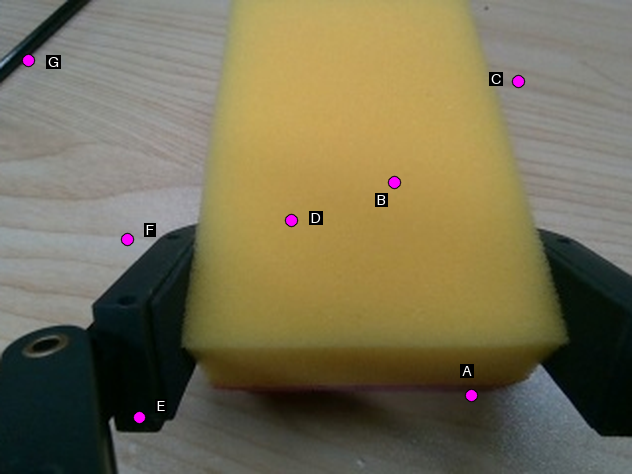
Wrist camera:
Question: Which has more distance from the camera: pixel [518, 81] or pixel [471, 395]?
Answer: pixel [518, 81]

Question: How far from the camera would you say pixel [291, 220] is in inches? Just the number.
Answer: 3

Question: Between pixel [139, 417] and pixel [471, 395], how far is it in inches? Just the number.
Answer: 3

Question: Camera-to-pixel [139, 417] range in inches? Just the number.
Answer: 3

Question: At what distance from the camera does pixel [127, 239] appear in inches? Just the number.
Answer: 5

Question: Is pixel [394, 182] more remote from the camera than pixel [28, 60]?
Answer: No

